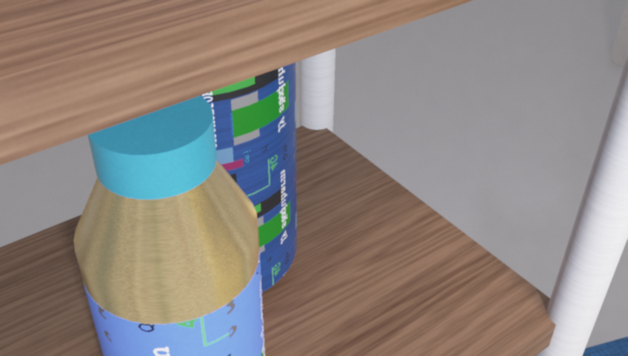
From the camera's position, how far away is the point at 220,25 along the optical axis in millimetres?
107

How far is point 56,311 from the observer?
0.894ft

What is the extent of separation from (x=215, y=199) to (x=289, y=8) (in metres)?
0.075

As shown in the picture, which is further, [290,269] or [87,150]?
[87,150]

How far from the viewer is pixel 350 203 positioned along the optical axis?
1.064 feet

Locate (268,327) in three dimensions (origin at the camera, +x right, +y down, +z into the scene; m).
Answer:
(-0.017, 0.056, 0.267)

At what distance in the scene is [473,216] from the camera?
188.0 cm

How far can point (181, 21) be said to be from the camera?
104mm

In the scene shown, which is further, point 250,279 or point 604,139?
point 604,139

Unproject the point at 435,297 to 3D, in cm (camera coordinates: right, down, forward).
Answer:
(4.8, 4.7, 28.0)

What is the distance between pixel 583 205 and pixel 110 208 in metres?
0.155

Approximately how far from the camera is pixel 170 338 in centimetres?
18.5

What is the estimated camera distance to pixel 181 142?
0.164 metres

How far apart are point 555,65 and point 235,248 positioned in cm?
252.7

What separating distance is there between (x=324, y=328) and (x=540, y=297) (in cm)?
8.7

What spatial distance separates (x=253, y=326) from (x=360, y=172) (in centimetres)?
15.0

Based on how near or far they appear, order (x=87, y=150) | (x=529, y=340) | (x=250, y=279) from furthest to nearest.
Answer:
1. (x=87, y=150)
2. (x=529, y=340)
3. (x=250, y=279)

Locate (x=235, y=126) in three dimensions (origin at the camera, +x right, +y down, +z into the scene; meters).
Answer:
(-0.024, -0.016, 0.221)

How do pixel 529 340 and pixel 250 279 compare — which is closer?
pixel 250 279

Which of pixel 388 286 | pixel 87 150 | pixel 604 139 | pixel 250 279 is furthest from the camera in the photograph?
pixel 87 150

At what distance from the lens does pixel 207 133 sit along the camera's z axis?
169 mm

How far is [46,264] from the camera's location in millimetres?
292

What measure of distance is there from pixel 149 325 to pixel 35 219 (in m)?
1.804
